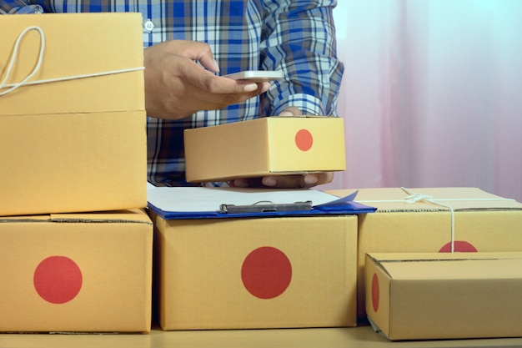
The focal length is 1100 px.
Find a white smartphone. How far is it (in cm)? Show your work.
Position in the image: (257, 75)
Opposite edges: (224, 76), (283, 75)
Size in pixels = √((283 - 224)² + (76 - 75)²) = 59 px
True size ≈ 7.3 cm
Distance from the camera = focal length · true size / size in pixels = 1100 · 7.3 / 59 = 136.1 cm
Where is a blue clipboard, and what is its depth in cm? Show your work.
Position in the image: (272, 209)
Opposite edges: (153, 211), (375, 208)
Size in pixels = √((375 - 153)² + (211 - 208)²) = 222 px
True size ≈ 24.0 cm
Distance from the camera = focal length · true size / size in pixels = 1100 · 24.0 / 222 = 118.9 cm
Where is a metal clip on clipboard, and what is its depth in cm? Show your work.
Position in the image: (266, 207)
Opposite edges: (219, 209), (311, 205)
Size in pixels = √((311 - 219)² + (209 - 205)²) = 92 px
True size ≈ 9.9 cm
Distance from the camera = focal length · true size / size in pixels = 1100 · 9.9 / 92 = 118.4 cm
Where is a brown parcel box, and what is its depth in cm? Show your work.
Position in the image: (256, 273)
Opposite edges: (154, 273), (354, 271)
Size in pixels = √((354 - 154)² + (273 - 271)²) = 200 px
True size ≈ 21.7 cm
Distance from the camera = focal length · true size / size in pixels = 1100 · 21.7 / 200 = 119.3 cm
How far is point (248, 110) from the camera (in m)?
1.719
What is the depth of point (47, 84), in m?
1.163
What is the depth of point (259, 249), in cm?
118.3
